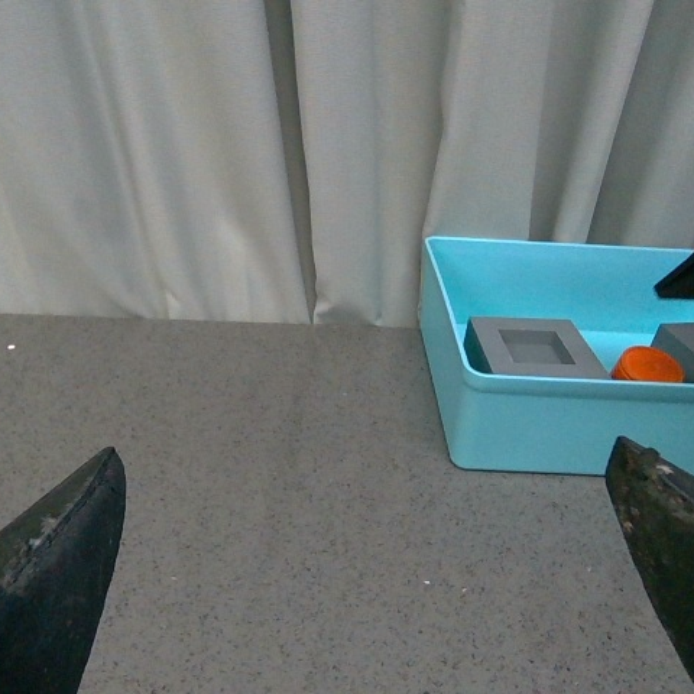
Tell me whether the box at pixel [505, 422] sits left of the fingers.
no
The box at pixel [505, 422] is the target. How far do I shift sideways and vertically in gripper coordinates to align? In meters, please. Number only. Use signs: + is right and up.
(0.140, -0.191)
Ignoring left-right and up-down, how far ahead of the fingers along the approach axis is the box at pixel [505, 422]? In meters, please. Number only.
0.268
